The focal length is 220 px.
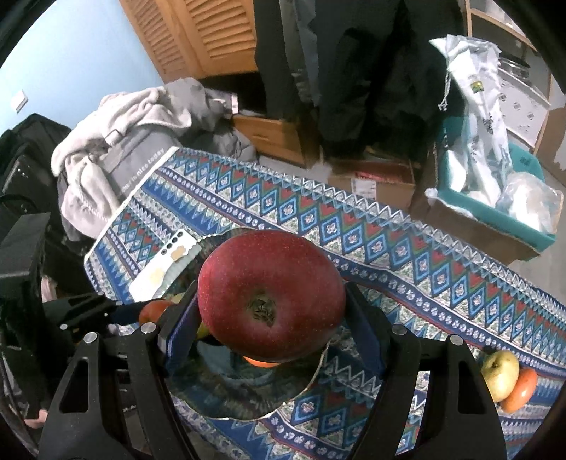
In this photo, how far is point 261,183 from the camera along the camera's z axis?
36.1 cm

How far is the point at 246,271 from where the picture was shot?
0.083 metres

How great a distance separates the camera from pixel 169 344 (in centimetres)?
6.4

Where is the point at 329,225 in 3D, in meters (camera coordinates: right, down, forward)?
(0.077, -0.005, 0.299)

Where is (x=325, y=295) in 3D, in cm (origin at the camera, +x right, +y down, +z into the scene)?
(2.1, 2.7, 8.4)

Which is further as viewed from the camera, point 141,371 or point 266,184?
point 266,184

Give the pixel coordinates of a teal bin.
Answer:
(494, 212)

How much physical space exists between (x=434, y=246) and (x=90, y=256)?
2.246ft

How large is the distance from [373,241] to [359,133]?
30.9 centimetres

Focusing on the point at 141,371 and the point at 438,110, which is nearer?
the point at 141,371

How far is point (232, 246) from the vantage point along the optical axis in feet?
0.304

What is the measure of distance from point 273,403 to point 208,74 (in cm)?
96.1

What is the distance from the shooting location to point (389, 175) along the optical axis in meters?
0.604

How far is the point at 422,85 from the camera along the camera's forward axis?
294 millimetres

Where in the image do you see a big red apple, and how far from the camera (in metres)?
(271, 295), 0.080 metres

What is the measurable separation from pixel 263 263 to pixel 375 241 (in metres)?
0.226

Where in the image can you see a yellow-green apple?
(500, 373)

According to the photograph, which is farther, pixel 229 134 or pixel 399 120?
pixel 229 134

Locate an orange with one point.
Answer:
(520, 389)

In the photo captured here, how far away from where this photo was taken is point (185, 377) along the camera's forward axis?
231 mm

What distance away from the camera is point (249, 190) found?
0.368 m
